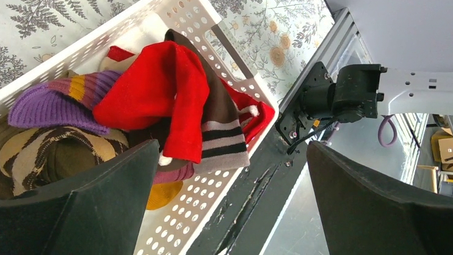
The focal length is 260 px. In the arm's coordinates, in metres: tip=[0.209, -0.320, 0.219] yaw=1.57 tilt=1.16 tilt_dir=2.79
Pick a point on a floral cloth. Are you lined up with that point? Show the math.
Floral cloth: pixel (46, 0)
Where the gripper would land, going straight down: (125, 149)
Error right in the image: about -0.093 m
Error up in the image: about 0.153 m
Image right, in the arm's axes = (cos(yaw), sin(yaw)) = (cos(1.57), sin(1.57)) = (0.001, 1.000)
Image up, in the arm's axes = (-sin(yaw), cos(yaw)) = (-1.000, 0.001)
Move = error right * image right + error up * image up = -0.093 * (0.001, 1.000) + 0.153 * (-1.000, 0.001) = (-0.153, -0.093) m
Goal = tip + move = (0.209, -0.320) + (-0.153, -0.093) = (0.056, -0.413) m
Length of the move = sqrt((-0.153)^2 + (-0.093)^2) = 0.179 m
Lined up (within 0.02 m)? 0.179 >= 0.02, so no
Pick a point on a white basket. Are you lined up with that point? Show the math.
White basket: pixel (177, 8)
Where the gripper would land, going straight down: (125, 149)
Error right in the image: about 0.035 m
Error up in the image: about 0.169 m
Image right, in the arm's axes = (cos(yaw), sin(yaw)) = (cos(1.57), sin(1.57)) = (0.001, 1.000)
Image up, in the arm's axes = (-sin(yaw), cos(yaw)) = (-1.000, 0.001)
Move = error right * image right + error up * image up = 0.035 * (0.001, 1.000) + 0.169 * (-1.000, 0.001) = (-0.169, 0.035) m
Goal = tip + move = (0.209, -0.320) + (-0.169, 0.035) = (0.040, -0.285) m
Length of the move = sqrt((-0.169)^2 + 0.035^2) = 0.173 m
Lined up (within 0.02 m)? 0.173 >= 0.02, so no
